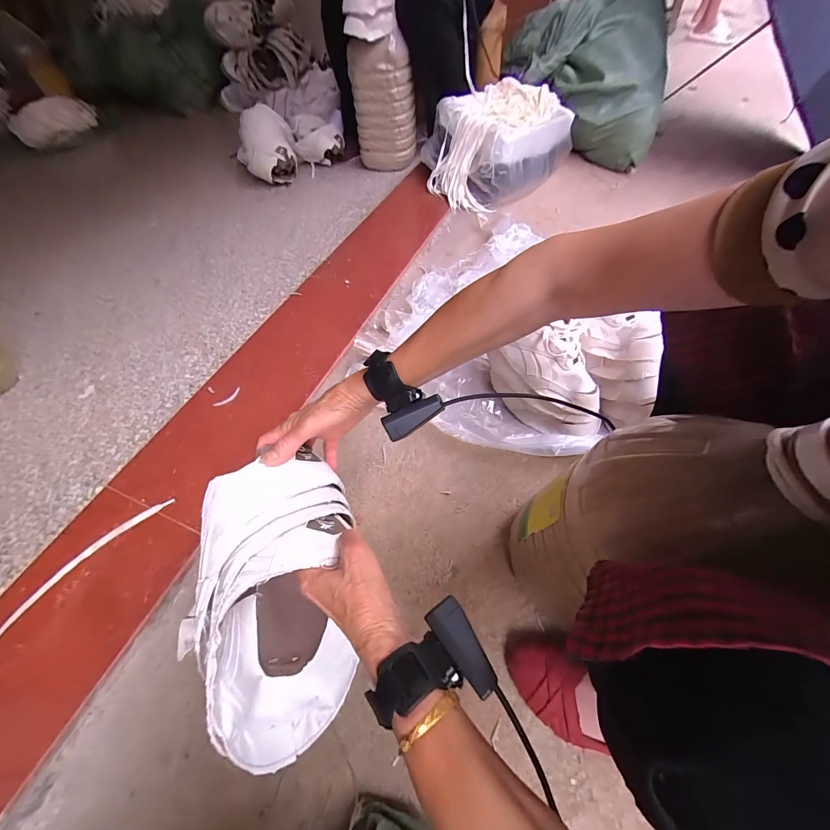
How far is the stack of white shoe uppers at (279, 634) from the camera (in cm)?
35.2
